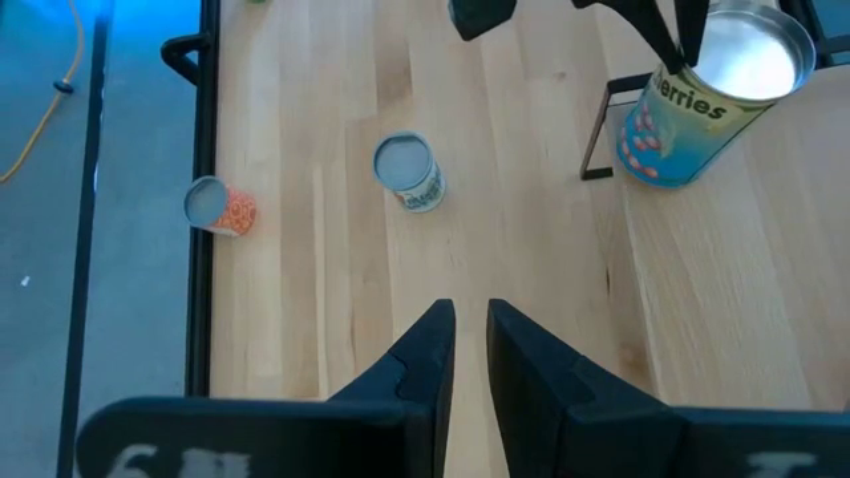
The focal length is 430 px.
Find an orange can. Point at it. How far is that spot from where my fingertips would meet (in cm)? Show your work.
Where the fingertips would meet: at (468, 317), depth: about 11.0 cm
Orange can: at (219, 207), depth: about 51.6 cm
Ahead = object depth - fingertip depth = 51.6 - 11.0 = 40.6 cm
Right of the fingertips: about -26.2 cm
Down from the fingertips: about -6.1 cm
Distance = sqrt(ahead^2 + right^2 + down^2) = sqrt(40.6^2 + (-26.2)^2 + (-6.1)^2) = 48.7 cm
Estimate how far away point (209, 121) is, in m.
0.602
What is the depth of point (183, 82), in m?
1.781
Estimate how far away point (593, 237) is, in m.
0.468
